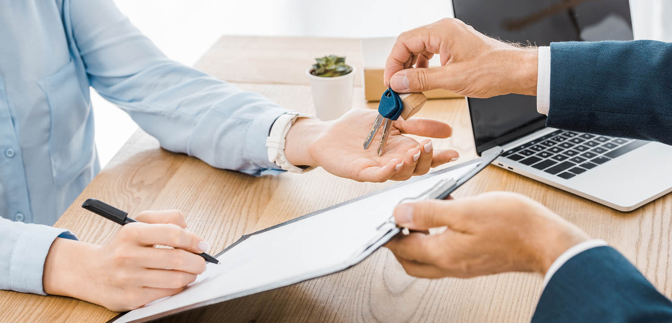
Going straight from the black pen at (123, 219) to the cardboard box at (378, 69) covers 500 millimeters.
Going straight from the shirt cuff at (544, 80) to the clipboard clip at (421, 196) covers 278 millimeters.
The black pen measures 12 millimeters across.
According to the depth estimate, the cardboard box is 1046 millimeters from the camera.
